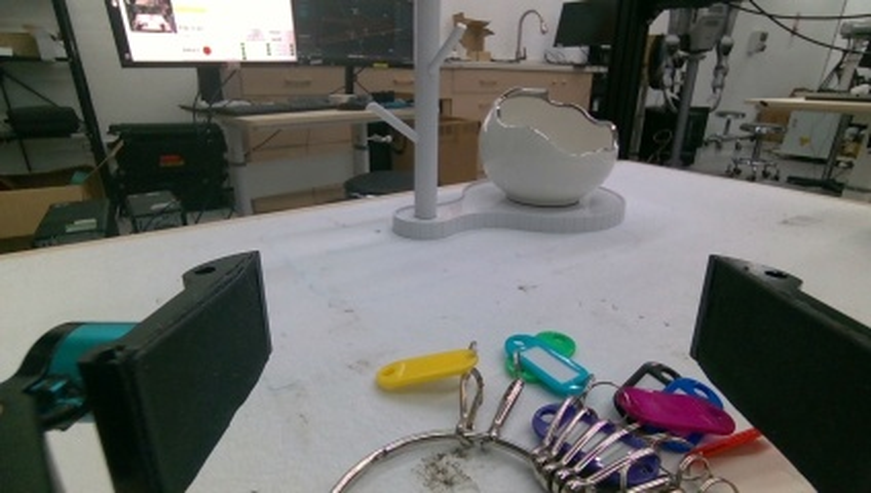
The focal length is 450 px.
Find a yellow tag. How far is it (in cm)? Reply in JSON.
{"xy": [424, 368], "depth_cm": 20.5}
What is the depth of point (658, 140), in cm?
358.5
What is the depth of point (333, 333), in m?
0.247
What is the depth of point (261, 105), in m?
1.519
